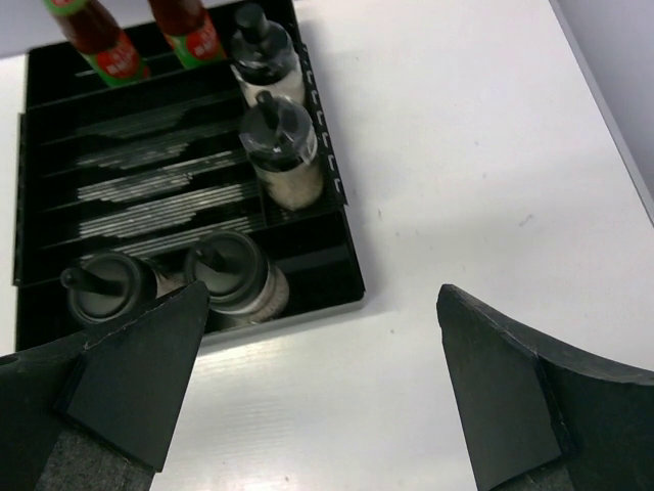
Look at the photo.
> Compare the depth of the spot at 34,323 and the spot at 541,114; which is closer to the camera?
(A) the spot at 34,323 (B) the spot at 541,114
A
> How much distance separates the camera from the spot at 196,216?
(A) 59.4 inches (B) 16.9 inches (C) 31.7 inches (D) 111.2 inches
B
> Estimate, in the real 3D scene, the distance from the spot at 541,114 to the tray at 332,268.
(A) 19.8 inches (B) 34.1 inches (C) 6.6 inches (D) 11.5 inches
D
